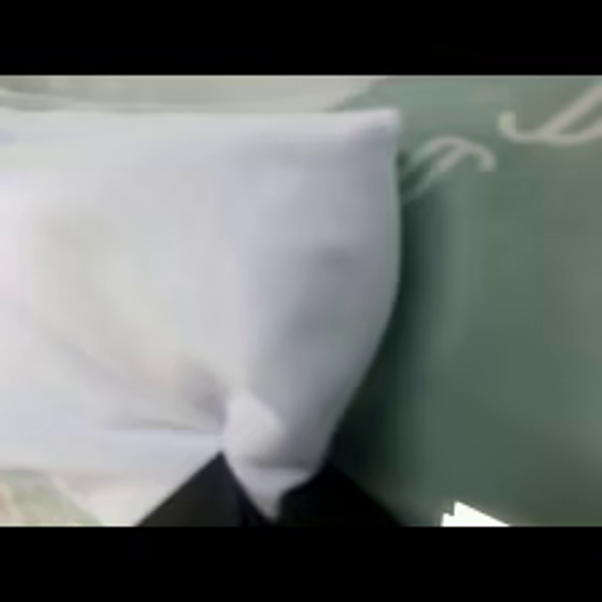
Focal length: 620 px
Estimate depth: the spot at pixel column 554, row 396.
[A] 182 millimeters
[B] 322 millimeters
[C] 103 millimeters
C

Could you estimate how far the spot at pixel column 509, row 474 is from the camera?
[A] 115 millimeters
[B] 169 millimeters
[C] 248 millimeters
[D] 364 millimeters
A

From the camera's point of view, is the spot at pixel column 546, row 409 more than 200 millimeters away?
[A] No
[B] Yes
A

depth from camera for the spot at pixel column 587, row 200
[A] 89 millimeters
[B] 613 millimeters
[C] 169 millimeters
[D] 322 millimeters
A

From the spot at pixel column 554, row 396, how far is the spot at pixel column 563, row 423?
5 millimeters

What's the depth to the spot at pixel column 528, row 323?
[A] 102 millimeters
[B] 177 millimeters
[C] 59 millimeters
A

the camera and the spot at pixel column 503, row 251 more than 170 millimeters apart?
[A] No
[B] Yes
A

